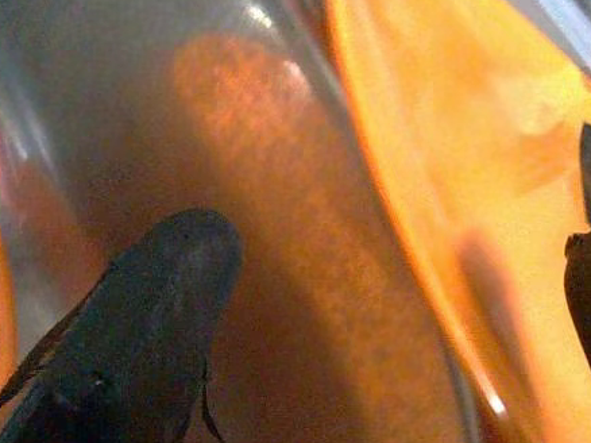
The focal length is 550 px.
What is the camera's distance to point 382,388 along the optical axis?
12.1 centimetres

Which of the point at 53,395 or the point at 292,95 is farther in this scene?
the point at 292,95

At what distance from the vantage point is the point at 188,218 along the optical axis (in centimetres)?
9.4

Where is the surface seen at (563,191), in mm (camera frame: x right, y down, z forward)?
(91, -10, 178)

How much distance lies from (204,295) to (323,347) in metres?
0.057

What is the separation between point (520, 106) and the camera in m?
0.187

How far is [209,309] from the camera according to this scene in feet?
0.291

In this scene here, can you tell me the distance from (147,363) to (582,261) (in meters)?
0.072

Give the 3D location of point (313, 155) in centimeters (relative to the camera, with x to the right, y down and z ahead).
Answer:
(0.5, -1.7, 14.5)

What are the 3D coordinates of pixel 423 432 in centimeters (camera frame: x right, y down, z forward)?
(2.6, 4.4, 11.2)

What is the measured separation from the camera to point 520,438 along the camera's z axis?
96mm

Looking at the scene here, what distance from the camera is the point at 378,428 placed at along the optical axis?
11.9 cm

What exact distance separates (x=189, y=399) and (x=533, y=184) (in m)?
0.130

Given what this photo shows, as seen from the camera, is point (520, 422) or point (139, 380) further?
point (520, 422)

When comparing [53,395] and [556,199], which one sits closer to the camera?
[53,395]

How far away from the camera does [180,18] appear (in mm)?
173

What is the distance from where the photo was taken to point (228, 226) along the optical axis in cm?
10.0

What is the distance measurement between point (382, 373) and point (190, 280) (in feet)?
0.198

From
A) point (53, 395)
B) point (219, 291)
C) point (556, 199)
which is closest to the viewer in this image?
point (53, 395)

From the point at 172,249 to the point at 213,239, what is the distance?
11 mm

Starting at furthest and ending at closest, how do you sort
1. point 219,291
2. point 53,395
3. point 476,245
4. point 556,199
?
point 556,199 → point 476,245 → point 219,291 → point 53,395

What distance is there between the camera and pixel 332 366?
0.430ft

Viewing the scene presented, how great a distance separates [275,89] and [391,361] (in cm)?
7.9
